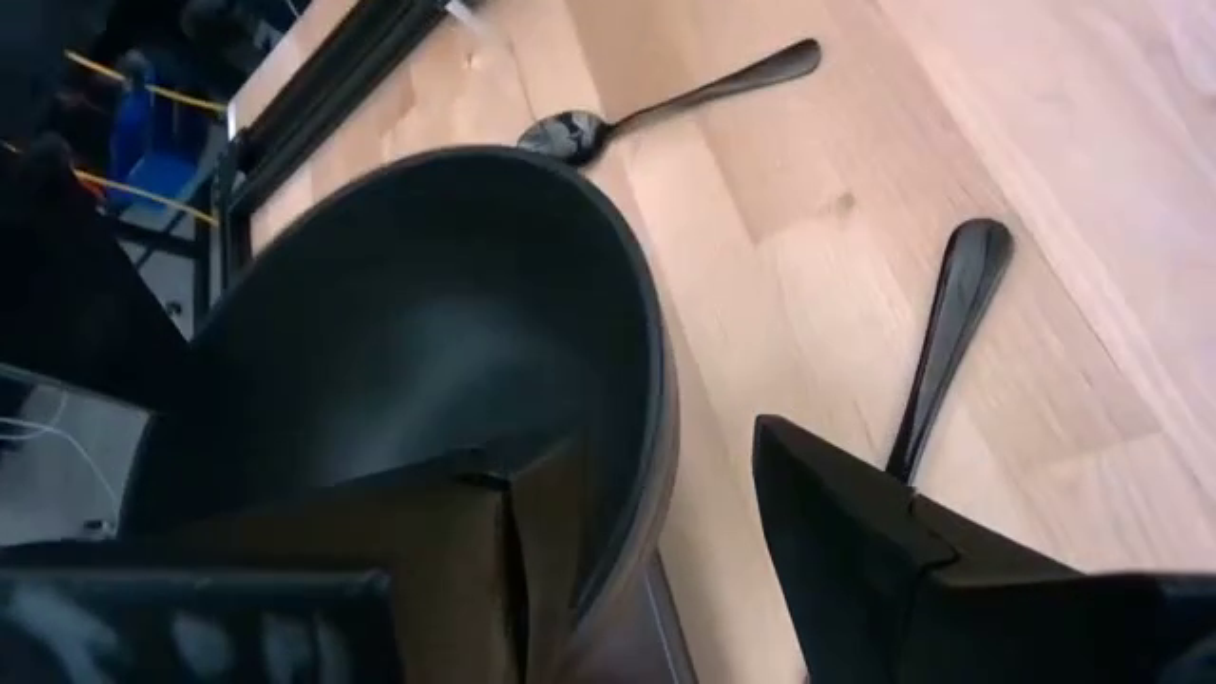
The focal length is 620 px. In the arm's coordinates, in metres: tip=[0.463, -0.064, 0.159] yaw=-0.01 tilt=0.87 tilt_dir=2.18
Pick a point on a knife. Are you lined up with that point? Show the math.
Knife: at (945, 342)
Where the gripper would land if it went straight down: (880, 507)
Error right in the picture ≈ 0.032 m
Error up in the picture ≈ 0.058 m
Picture right, in the arm's axes = (cos(yaw), sin(yaw)) = (cos(-0.01), sin(-0.01)) = (1.000, -0.010)
Picture up, in the arm's axes = (-sin(yaw), cos(yaw)) = (0.010, 1.000)
Move = error right · picture right + error up · picture up = 0.032 · (1.000, -0.010) + 0.058 · (0.010, 1.000) = (0.033, 0.058) m
Target = tip + move = (0.463, -0.064) + (0.033, 0.058) = (0.496, -0.006) m
Distance to move = √(0.033² + 0.058²) = 0.067 m
Lined up (within 0.02 m)? 0.067 ≥ 0.02, so no
